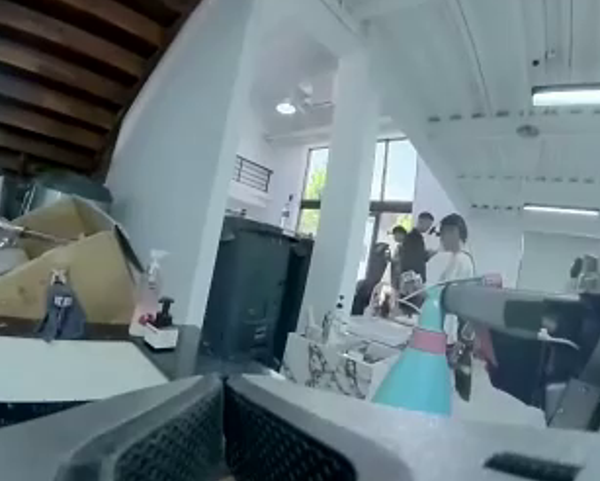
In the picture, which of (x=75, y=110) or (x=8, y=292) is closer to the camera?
(x=8, y=292)

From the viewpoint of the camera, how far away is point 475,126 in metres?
2.956

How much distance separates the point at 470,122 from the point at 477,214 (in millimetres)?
2938

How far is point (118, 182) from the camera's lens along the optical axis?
6.667 ft

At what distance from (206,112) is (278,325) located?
1277mm

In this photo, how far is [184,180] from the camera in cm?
138.3

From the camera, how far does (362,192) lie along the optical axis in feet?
6.001

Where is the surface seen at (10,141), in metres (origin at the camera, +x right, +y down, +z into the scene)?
(-2.205, -0.806, 1.520)

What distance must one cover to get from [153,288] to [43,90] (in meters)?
1.965

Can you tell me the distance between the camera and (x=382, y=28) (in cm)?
194.0

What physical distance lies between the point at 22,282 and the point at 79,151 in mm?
2087

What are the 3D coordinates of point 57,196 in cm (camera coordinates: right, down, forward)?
(-131.0, -24.9, 124.9)

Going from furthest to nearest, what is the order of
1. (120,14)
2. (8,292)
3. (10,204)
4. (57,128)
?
(57,128) > (10,204) > (120,14) > (8,292)

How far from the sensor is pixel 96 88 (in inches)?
62.91

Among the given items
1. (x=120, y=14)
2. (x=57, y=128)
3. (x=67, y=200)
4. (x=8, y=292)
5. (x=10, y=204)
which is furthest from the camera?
(x=57, y=128)

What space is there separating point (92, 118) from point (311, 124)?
2.514 meters

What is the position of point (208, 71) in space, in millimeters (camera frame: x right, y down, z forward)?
(-464, -946, 1438)

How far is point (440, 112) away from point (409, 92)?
1.624ft

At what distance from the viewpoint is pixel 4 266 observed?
616 mm

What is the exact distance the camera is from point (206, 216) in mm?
1214

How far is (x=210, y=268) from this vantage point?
1.249 m

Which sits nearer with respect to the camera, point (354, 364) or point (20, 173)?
point (354, 364)

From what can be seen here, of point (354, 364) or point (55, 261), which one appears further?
point (354, 364)
